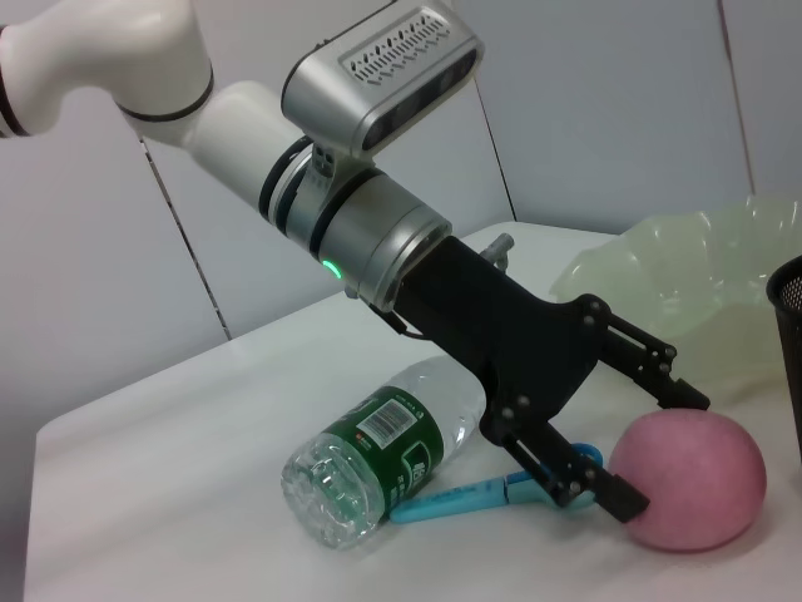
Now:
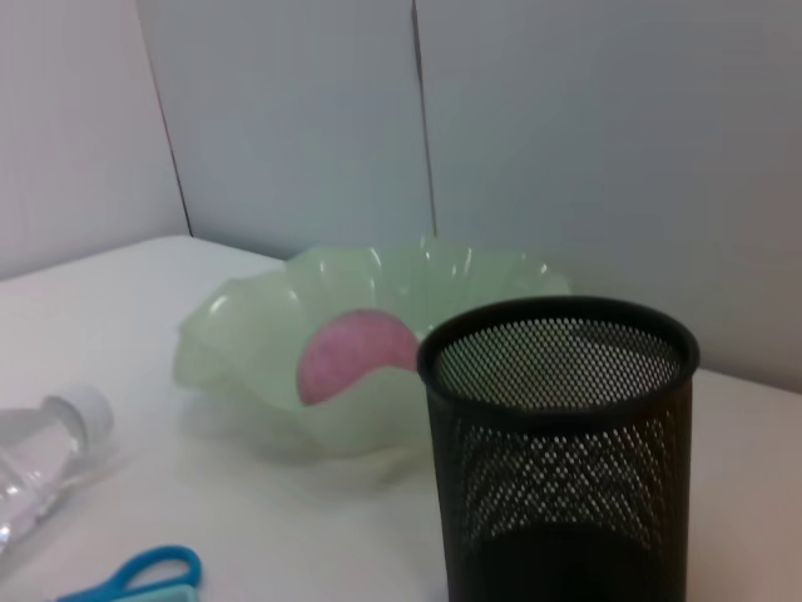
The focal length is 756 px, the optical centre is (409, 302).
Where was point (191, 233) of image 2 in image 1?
[515, 218]
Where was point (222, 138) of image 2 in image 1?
[543, 132]
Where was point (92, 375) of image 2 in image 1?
hidden
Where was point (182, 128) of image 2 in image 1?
[506, 129]
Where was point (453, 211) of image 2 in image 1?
[774, 168]
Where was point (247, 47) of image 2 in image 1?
[564, 51]
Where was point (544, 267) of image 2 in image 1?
out of view
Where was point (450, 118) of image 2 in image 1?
[765, 85]
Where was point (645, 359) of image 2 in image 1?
out of view
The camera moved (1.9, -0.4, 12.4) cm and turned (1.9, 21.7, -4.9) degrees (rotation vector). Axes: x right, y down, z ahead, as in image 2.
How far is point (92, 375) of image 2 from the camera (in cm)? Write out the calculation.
Same point in image 1: hidden, so can't triangulate
Depth ~ 50.8 cm
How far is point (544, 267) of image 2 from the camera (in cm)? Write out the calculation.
Same point in image 1: out of view, so can't triangulate
Depth ~ 45.0 cm
